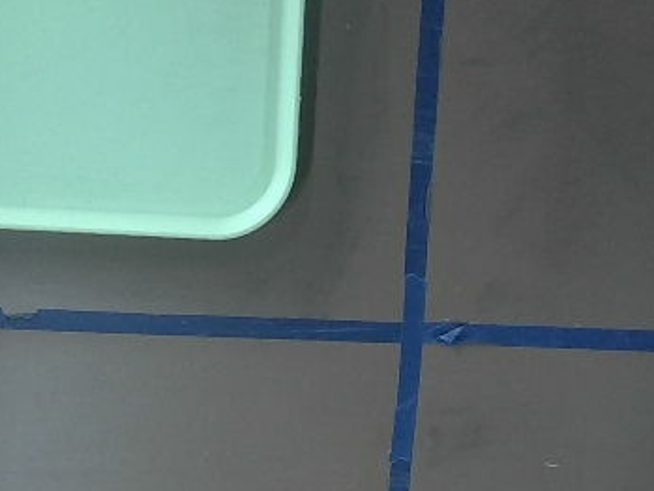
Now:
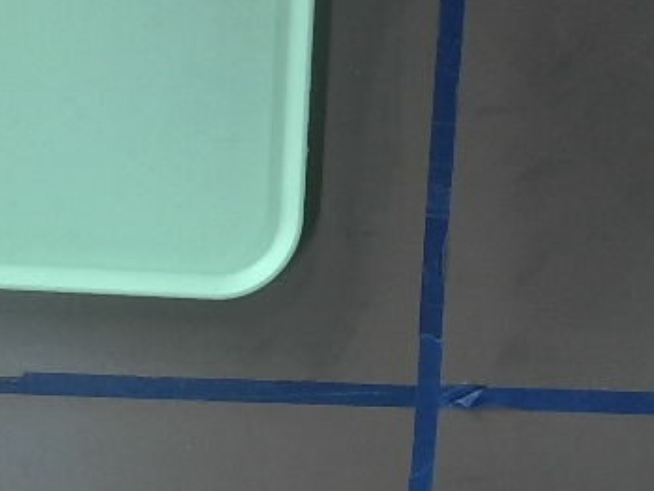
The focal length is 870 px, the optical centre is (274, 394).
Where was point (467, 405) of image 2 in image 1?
[449, 341]
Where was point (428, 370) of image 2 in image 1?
[413, 307]
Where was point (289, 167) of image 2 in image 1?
[283, 115]
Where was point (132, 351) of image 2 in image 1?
[137, 289]
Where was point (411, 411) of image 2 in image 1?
[397, 346]
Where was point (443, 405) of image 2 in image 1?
[427, 341]
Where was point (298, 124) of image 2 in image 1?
[292, 74]
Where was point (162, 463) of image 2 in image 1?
[165, 395]
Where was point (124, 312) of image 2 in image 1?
[130, 252]
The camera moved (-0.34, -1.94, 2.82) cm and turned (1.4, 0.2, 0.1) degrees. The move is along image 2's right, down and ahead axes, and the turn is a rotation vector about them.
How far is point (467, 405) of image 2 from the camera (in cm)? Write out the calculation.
Same point in image 1: (449, 341)
Lens distortion: small
With the camera's turn undone = (449, 341) rotated by (-1.4, -0.2, -0.1) degrees = (446, 362)
Disparity in y = 362 - 405 = -43 px
Pixels from centre = 362 - 394 = -32 px
Depth = (focal length × move down - pixels from centre × move ahead) / disparity = (870 × (-1.94) - (-32) × 2.82) / (-43) = (-1687.8 - (-90.24)) / (-43) = -1597.56 / (-43) = 37.2 cm
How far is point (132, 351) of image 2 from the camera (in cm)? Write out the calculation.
Same point in image 1: (137, 289)
Lens distortion: small
With the camera's turn undone = (137, 289) rotated by (-1.4, -0.2, -0.1) degrees = (134, 311)
Disparity in y = 311 - 351 = -40 px
Pixels from centre = 311 - 394 = -83 px
Depth = (focal length × move down - pixels from centre × move ahead) / disparity = (870 × (-1.94) - (-83) × 2.82) / (-40) = (-1687.8 - (-234.06)) / (-40) = -1453.74 / (-40) = 36.3 cm
